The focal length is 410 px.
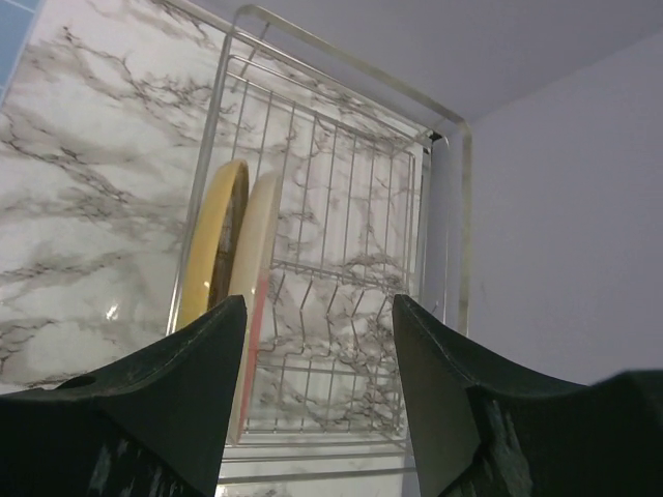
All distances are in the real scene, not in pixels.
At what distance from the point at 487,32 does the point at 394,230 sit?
25.9 centimetres

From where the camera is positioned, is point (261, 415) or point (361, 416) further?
point (361, 416)

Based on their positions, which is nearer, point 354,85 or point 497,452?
point 497,452

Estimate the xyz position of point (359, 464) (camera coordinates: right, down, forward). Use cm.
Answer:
(3.0, 25.3, 47.8)

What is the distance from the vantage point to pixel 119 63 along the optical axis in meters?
0.403

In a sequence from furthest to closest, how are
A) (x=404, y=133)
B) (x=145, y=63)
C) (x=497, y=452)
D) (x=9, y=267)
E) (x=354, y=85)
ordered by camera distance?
(x=404, y=133) > (x=354, y=85) > (x=145, y=63) > (x=9, y=267) > (x=497, y=452)

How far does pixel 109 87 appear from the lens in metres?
0.394

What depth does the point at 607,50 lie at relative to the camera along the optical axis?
44.2 centimetres

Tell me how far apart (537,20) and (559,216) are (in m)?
0.211

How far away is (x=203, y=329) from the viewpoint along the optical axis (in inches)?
4.30

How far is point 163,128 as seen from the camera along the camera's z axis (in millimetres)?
416

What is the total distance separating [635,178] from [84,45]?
556 mm

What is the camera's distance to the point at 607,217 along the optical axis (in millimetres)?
414

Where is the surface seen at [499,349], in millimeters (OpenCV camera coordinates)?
(199, 119, 488)

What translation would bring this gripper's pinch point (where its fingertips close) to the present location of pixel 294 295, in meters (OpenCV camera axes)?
(-0.039, 0.032, 0.317)

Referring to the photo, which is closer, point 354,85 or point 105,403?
point 105,403

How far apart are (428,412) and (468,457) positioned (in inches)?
1.12

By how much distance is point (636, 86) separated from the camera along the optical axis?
41.9 centimetres

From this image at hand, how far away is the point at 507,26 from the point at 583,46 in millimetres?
91

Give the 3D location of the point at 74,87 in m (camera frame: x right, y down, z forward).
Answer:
(-0.244, -0.153, 0.377)

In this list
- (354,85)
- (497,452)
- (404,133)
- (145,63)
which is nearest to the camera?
(497,452)

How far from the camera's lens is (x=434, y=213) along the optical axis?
608 mm

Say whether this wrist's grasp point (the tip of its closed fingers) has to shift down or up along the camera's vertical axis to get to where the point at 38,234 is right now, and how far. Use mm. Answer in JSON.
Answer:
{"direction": "up", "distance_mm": 33}

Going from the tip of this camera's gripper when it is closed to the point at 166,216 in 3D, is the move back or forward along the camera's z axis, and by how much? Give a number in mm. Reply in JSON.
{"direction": "forward", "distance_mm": 255}

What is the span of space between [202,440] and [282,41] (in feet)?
1.626

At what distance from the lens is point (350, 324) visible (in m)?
0.501

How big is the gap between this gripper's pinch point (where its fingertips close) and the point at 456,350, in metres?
0.066
